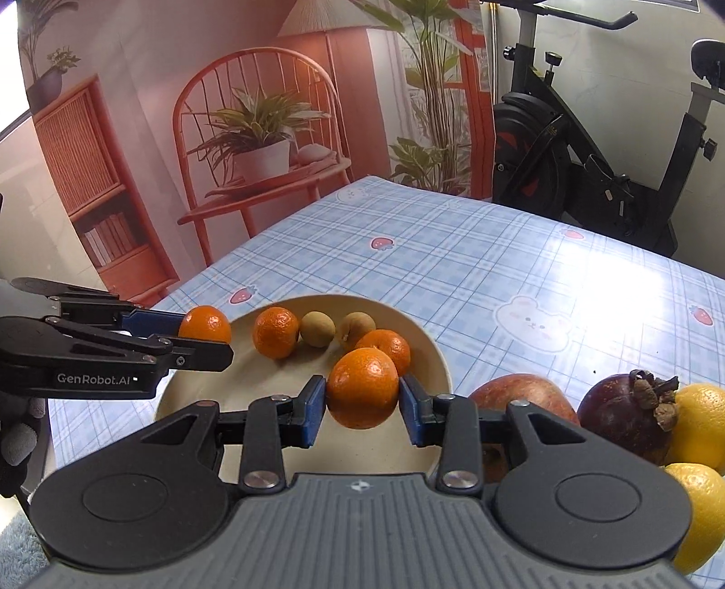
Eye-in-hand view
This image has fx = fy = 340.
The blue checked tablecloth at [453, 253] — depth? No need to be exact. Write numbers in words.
thirty-three centimetres
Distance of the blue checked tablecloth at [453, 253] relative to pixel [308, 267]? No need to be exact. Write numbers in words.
fifteen centimetres
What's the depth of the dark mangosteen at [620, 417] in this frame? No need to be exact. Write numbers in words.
twelve centimetres
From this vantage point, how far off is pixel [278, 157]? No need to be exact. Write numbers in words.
seventy-six centimetres
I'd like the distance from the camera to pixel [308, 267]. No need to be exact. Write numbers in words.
thirty-six centimetres
